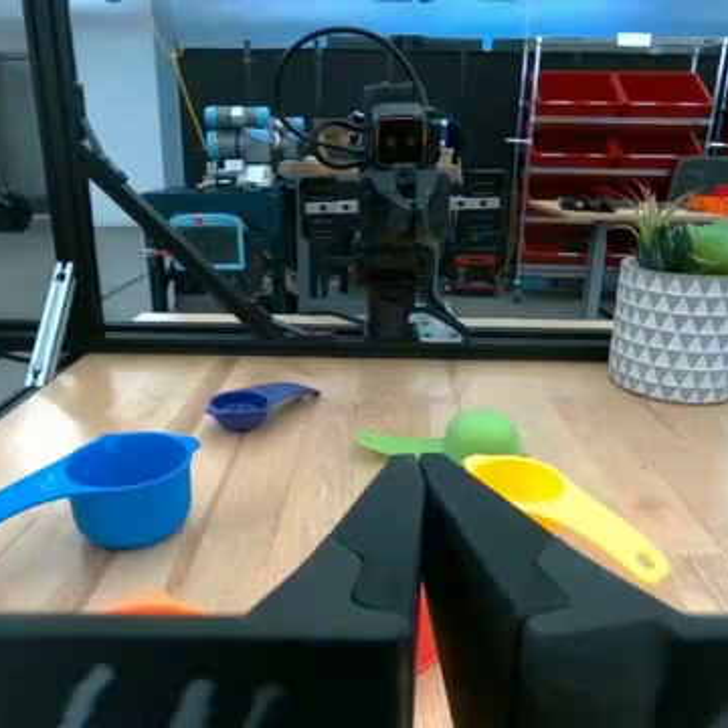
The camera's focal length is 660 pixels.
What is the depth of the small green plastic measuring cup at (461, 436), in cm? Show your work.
Physical size ≈ 11.5 cm
Edge pixels: (370, 448), (517, 430)
Apparent size = √((517 − 370)² + (448 − 430)²) = 148 px
Distance = focal length × physical size ÷ apparent size = 660 × 11.5 ÷ 148 = 51.3 cm
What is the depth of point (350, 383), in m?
0.679
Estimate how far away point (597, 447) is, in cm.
54.0
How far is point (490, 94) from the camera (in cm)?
395.5
